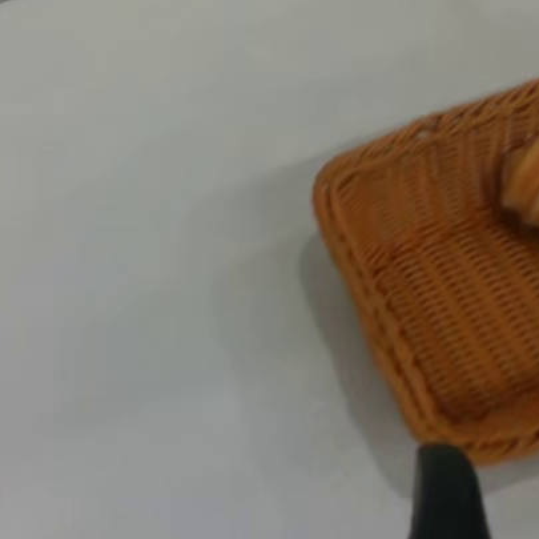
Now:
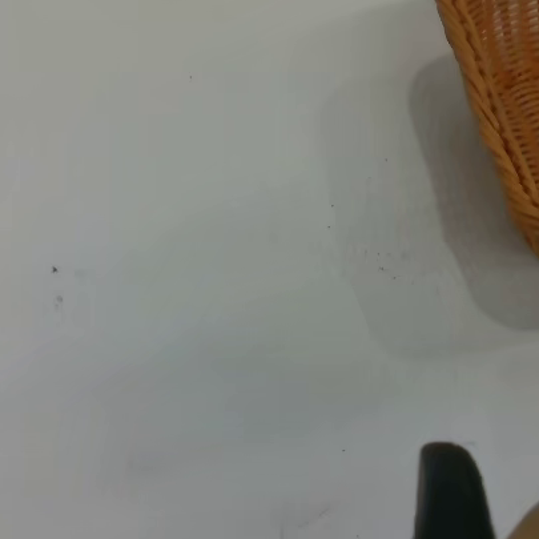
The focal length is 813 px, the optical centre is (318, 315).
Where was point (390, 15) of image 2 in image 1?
[271, 185]
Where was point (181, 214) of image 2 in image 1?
[86, 425]
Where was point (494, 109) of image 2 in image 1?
[382, 328]
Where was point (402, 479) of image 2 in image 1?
out of view
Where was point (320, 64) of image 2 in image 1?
[208, 244]
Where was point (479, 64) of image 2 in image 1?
[364, 282]
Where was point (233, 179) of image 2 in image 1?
[135, 379]
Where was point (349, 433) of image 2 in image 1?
out of view
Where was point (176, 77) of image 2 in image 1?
[64, 273]
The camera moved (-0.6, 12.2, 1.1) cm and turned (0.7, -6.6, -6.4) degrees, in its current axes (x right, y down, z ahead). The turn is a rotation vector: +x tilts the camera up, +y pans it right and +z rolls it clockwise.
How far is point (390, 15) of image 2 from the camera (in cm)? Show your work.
Match in image 1: (271, 185)
Lens distortion: small
With the camera's turn undone = (271, 185) rotated by (-0.7, 6.6, 6.4) degrees = (379, 196)
Shift in y = 196 - 15 = 181 px
Pixels from centre = 196 - 315 = -119 px
Depth = (focal length × move down - pixels from centre × move ahead) / shift = (813 × 12.2 - (-119) × 1.1) / 181 = (9918.6 - (-130.9)) / 181 = 10049.5 / 181 = 55.5 cm
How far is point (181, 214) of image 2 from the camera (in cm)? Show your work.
Match in image 1: (86, 425)
Lens distortion: small
With the camera's turn undone = (86, 425) rotated by (-0.7, 6.6, 6.4) degrees = (173, 411)
Shift in y = 411 - 214 = 197 px
Pixels from centre = 411 - 315 = 96 px
Depth = (focal length × move down - pixels from centre × move ahead) / shift = (813 × 12.2 - 96 × 1.1) / 197 = (9918.6 - 105.6) / 197 = 9813 / 197 = 49.8 cm
